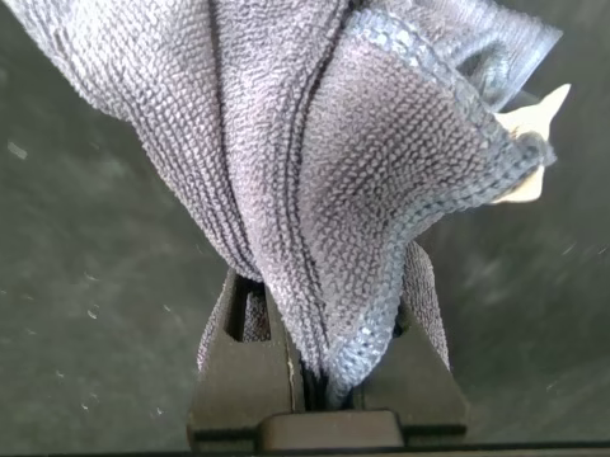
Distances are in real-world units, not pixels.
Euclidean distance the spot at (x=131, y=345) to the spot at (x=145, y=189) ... 6 cm.
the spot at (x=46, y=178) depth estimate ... 14 cm.
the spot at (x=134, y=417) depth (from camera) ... 16 cm.
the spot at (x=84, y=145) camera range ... 14 cm.
